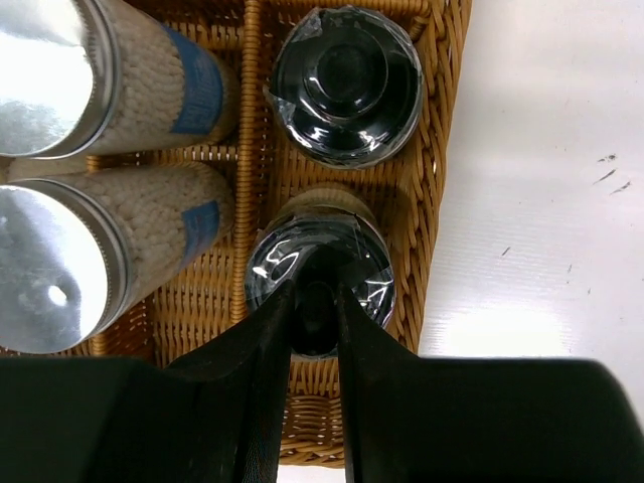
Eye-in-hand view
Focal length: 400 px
Who is nearer to the camera, the surface at 223,105 or the surface at 132,261? -> The surface at 132,261.
Tell me how far into the scene the black-lidded bottle near 347,83 sits, measured from the camera. -> 5.0 inches.
When you look at this photo, can you tell me which of the two, the surface at 564,84 or the surface at 449,79, is positioned farther away from the camera that took it? -> The surface at 564,84.
I need to know which is nearer the camera, the surface at 597,352 or the surface at 143,190. -> The surface at 143,190.
